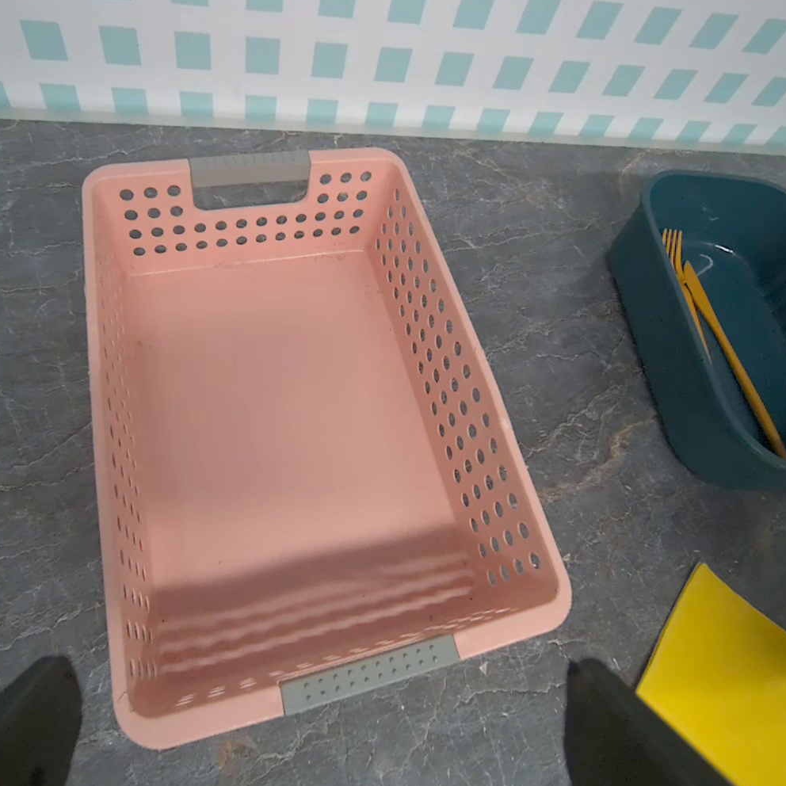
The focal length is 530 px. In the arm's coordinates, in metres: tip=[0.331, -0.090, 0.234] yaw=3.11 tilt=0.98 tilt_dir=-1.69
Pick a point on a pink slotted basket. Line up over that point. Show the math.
Pink slotted basket: pixel (331, 544)
Spot straight below the gripper: (267, 700)
Error right in the image ~ 0.042 m
Error up in the image ~ 0.079 m
Image right, in the arm's axes = (cos(yaw), sin(yaw)) = (cos(3.11), sin(3.11)) = (-1.000, 0.032)
Image up, in the arm's axes = (-sin(yaw), cos(yaw)) = (-0.032, -1.000)
Move = error right * image right + error up * image up = 0.042 * (-1.000, 0.032) + 0.079 * (-0.032, -1.000) = (-0.045, -0.078) m
Goal = tip + move = (0.331, -0.090) + (-0.045, -0.078) = (0.286, -0.168) m
Length of the move = sqrt((-0.045)**2 + (-0.078)**2) = 0.090 m
Lined up before the move (within 0.02 m)? 0.090 >= 0.02, so no
